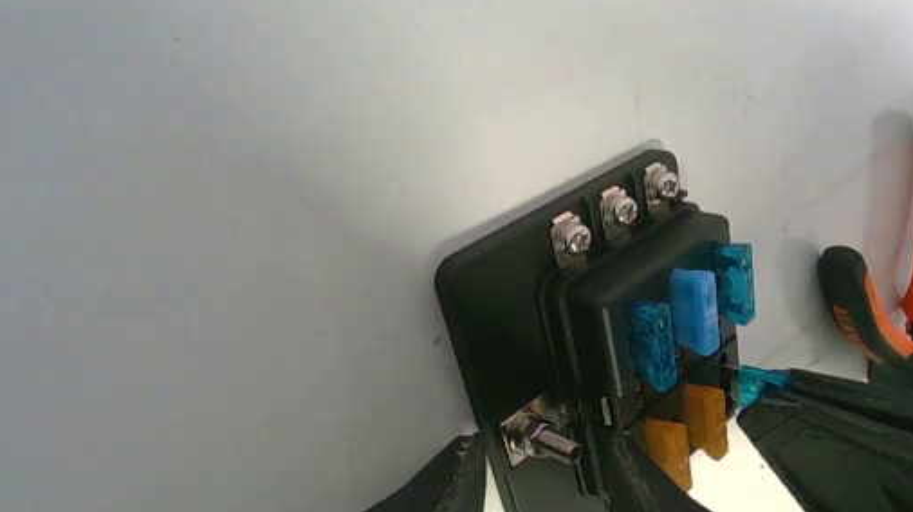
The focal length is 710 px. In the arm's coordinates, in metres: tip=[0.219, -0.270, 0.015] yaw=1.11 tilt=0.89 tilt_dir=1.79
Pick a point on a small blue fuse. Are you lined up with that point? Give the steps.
Small blue fuse: pixel (691, 287)
Where the gripper would land if it went straight down: (510, 440)
Gap right in the image ≈ 0.033 m
Gap up in the image ≈ 0.031 m
Image right, in the arm's axes = (cos(yaw), sin(yaw)) = (cos(1.11), sin(1.11)) = (0.445, 0.896)
Image up, in the arm's axes = (-sin(yaw), cos(yaw)) = (-0.896, 0.445)
Move = gap right · image right + gap up · image up = 0.033 · (0.445, 0.896) + 0.031 · (-0.896, 0.445) = (-0.013, 0.043) m
Target = tip + move = (0.219, -0.270) + (-0.013, 0.043) = (0.206, -0.227) m
Length of the move = √((-0.013)² + 0.043²) = 0.045 m
Lined up (within 0.02 m)? 0.045 ≥ 0.02, so no
